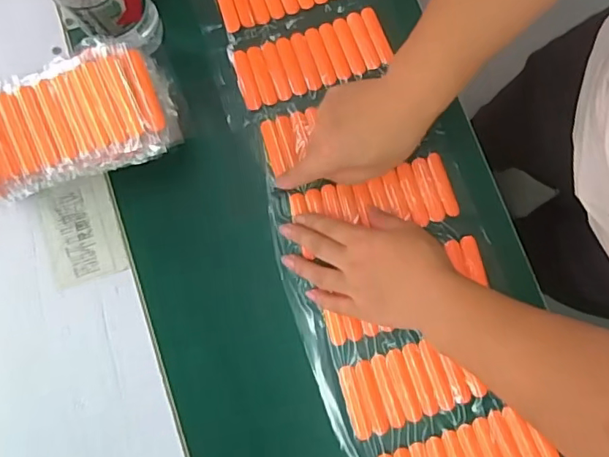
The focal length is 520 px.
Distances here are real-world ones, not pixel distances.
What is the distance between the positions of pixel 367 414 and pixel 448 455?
7.8 cm

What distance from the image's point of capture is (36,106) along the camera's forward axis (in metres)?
0.41

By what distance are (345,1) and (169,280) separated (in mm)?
326

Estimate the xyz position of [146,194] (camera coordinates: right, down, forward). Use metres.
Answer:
(-0.151, -0.035, 0.508)

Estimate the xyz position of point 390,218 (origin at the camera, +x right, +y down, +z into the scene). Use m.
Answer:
(0.075, -0.009, 0.450)

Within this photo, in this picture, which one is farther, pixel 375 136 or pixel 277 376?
pixel 277 376

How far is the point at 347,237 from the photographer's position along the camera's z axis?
1.449 ft

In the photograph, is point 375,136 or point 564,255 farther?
point 564,255

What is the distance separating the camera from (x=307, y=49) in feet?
1.66

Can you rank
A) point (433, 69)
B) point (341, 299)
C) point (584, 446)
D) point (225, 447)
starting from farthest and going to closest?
point (225, 447) → point (341, 299) → point (433, 69) → point (584, 446)

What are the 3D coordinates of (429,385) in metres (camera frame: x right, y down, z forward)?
(0.113, 0.139, 0.475)

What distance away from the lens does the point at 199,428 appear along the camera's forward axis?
1.633ft

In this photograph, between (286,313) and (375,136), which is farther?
(286,313)

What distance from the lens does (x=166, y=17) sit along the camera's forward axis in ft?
1.69

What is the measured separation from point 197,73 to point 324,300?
253 mm

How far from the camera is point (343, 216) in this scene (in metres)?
0.49

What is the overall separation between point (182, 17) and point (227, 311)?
298 millimetres

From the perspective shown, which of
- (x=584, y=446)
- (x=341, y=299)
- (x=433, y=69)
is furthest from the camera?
(x=341, y=299)

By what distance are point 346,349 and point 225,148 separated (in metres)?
0.23

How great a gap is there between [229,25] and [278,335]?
0.32 metres

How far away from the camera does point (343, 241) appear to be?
0.44m

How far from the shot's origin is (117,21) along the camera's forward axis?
432mm

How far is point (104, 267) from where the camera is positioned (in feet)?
1.65
